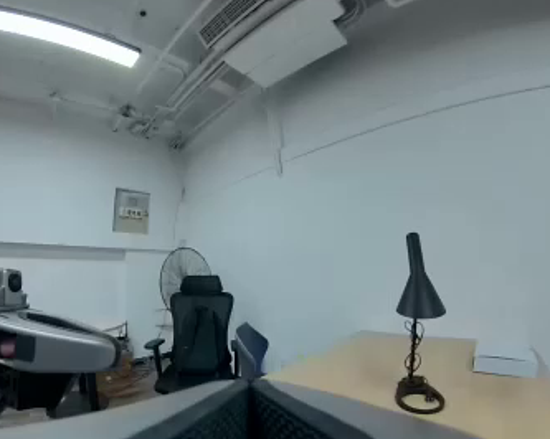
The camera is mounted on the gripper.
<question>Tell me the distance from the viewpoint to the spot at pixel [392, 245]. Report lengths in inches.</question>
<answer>60.9</answer>
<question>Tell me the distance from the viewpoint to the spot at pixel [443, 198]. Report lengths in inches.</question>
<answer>54.5</answer>
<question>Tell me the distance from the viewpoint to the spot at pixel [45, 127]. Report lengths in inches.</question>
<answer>90.2</answer>
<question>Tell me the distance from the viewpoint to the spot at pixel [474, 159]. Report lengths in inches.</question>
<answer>50.6</answer>
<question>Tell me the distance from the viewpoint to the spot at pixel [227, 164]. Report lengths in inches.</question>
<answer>113.2</answer>
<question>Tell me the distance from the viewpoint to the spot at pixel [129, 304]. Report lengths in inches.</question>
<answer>107.6</answer>
